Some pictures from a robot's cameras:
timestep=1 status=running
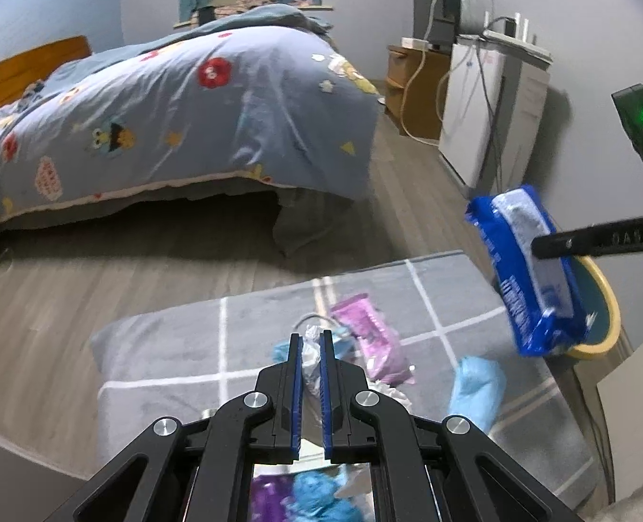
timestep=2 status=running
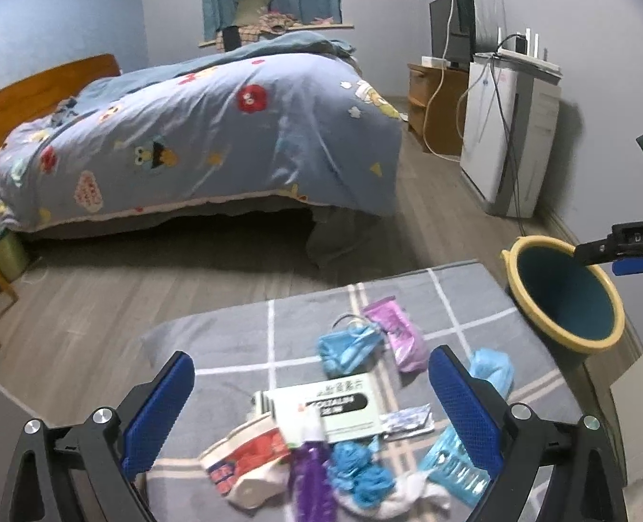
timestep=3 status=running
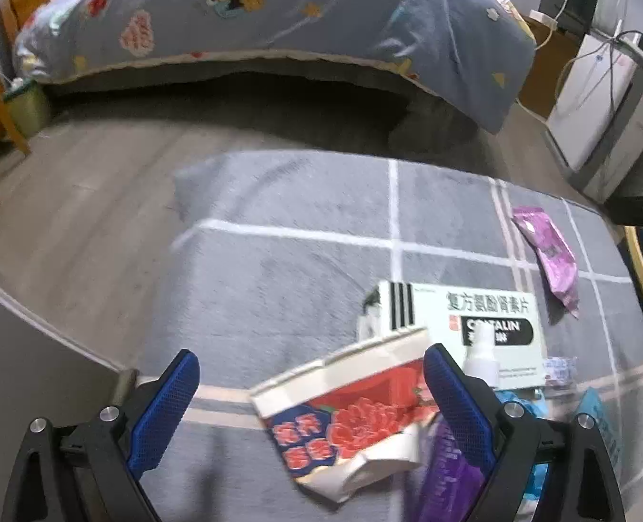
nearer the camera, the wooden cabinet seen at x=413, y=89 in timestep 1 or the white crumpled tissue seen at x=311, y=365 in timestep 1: The white crumpled tissue.
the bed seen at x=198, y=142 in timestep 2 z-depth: 66.1 centimetres.
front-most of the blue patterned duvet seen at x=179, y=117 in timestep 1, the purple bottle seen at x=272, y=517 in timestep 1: The purple bottle.
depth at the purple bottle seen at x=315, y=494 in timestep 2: 20.0 centimetres.
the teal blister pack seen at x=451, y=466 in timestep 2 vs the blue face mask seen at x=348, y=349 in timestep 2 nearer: The teal blister pack.
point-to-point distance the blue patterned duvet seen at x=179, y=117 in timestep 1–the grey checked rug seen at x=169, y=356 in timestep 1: 52.7 centimetres.
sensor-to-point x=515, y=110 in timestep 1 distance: 72.2 centimetres.
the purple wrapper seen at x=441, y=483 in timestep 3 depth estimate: 11.1 centimetres.
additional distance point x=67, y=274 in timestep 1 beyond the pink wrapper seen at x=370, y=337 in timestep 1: 38.3 centimetres.
